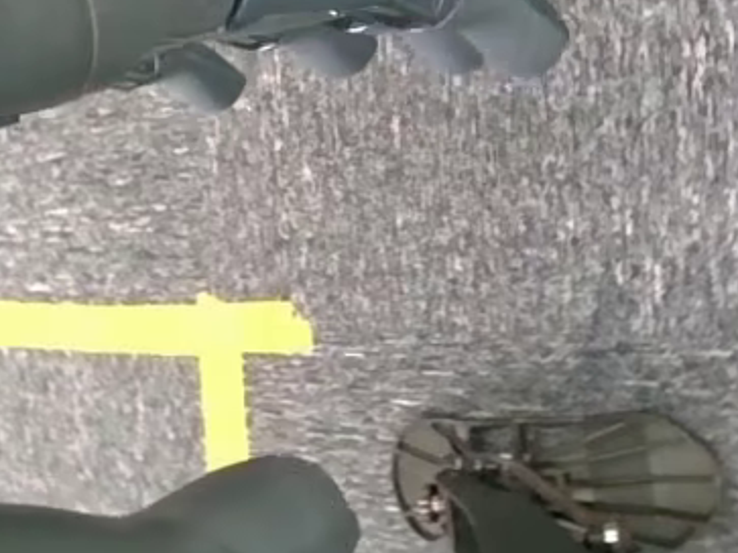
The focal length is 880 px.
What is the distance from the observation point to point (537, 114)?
0.565 meters

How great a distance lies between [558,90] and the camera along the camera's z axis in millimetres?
558

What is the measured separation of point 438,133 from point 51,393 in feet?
1.330

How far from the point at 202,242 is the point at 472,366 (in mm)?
233

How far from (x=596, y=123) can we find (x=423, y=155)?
0.117 metres

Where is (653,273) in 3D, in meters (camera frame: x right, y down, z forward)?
(0.175, -0.002, 0.541)

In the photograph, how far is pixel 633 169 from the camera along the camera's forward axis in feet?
1.780

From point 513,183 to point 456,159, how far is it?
4.3cm

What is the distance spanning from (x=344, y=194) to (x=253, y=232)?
0.267 ft

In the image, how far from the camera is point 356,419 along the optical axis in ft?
2.070

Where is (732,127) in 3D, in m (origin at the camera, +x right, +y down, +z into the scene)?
(0.216, -0.089, 0.517)

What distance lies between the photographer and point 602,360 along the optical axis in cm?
55.6

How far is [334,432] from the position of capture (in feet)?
2.086

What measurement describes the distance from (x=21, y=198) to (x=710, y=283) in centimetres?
55.9

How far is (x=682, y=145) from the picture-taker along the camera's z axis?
0.530 metres

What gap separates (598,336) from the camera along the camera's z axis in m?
0.557

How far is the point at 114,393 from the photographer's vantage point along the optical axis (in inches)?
28.44

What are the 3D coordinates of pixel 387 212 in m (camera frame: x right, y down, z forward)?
(0.013, -0.045, 0.613)
